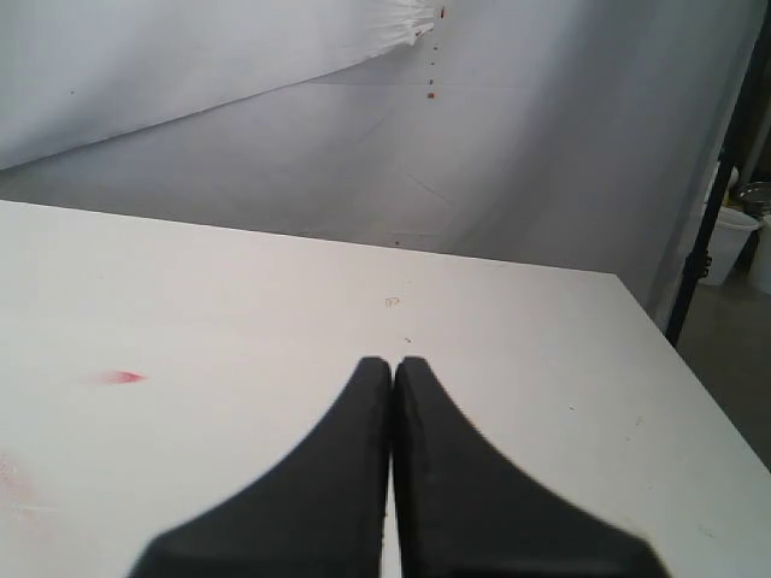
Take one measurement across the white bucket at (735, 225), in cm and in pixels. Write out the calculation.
Actual size ≈ 32.4 cm
Opposite edges: (718, 285), (741, 212)
Size in the image = √((741 - 718)² + (285 - 212)²) = 77 px
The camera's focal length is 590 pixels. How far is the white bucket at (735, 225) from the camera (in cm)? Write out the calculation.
Depth = focal length × actual size / size in the image = 590 × 32.4 / 77 = 248.3 cm
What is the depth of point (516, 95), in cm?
92.8
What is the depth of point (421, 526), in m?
0.064
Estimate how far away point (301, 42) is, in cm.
88.7
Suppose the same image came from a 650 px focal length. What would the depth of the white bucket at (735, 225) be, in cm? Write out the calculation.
Depth = focal length × actual size / size in the image = 650 × 32.4 / 77 = 273.5 cm
